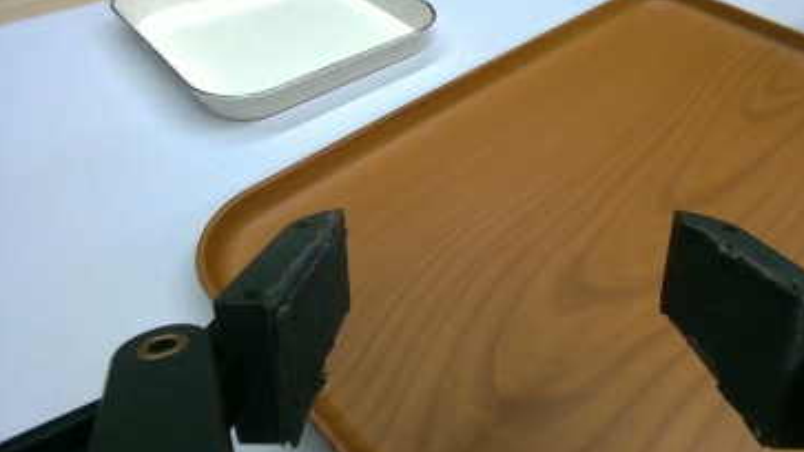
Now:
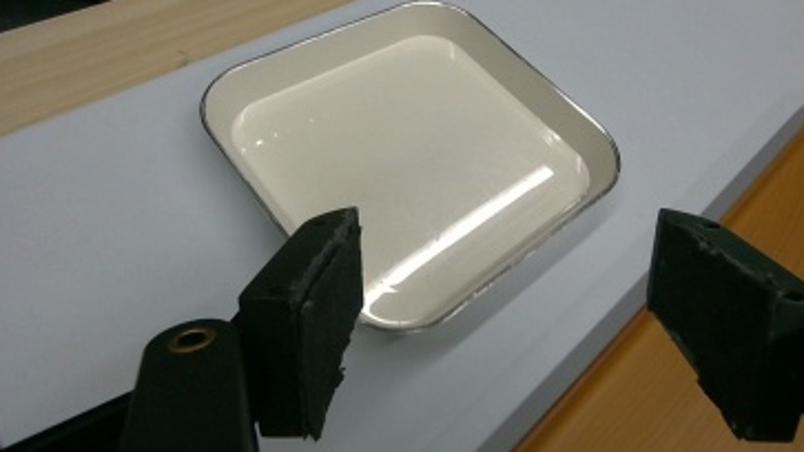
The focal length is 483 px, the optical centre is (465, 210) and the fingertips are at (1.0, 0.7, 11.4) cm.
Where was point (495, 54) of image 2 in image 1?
out of view
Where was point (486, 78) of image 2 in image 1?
out of view
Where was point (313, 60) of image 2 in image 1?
out of view
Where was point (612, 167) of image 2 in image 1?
[428, 17]
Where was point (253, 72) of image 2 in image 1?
out of view
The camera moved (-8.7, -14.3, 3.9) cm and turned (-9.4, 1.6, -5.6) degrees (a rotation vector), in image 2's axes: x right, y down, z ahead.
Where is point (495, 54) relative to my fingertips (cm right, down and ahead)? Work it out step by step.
In image 1: out of view, so can't triangulate
Estimated depth ≈ 26.8 cm
Right of the camera = (x - centre x) * depth / focal length = (495 - 465) * 26.8 / 483 = 1.7 cm
Down from the camera = (y - centre y) * depth / focal length = (54 - 210) * 26.8 / 483 = -8.7 cm
From the fingertips = (right, down, depth) - fingertips = (1.7, -8.7, 26.8) - (1.0, 0.7, 11.4) = (0.7, -9.4, 15.4) cm
Between the fingers? no
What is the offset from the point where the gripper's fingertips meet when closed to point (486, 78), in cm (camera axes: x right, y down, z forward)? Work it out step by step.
In image 1: out of view, so can't triangulate
Estimated depth ≈ 27.2 cm
Right of the camera = (x - centre x) * depth / focal length = (486 - 465) * 27.2 / 483 = 1.2 cm
Down from the camera = (y - centre y) * depth / focal length = (78 - 210) * 27.2 / 483 = -7.4 cm
From the fingertips = (right, down, depth) - fingertips = (1.2, -7.4, 27.2) - (1.0, 0.7, 11.4) = (0.2, -8.1, 15.8) cm
Between the fingers? no
